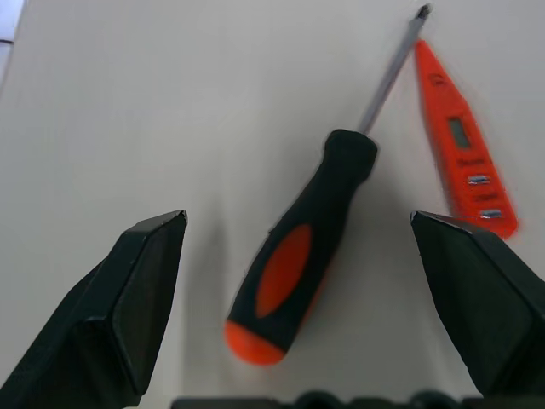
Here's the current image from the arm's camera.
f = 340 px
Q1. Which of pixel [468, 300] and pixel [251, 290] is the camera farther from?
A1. pixel [251, 290]

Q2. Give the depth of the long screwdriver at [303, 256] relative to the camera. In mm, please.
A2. 110 mm

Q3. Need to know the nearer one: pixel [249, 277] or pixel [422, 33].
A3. pixel [249, 277]

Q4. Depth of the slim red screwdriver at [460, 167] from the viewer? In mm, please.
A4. 126 mm

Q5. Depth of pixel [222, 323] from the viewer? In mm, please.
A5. 117 mm

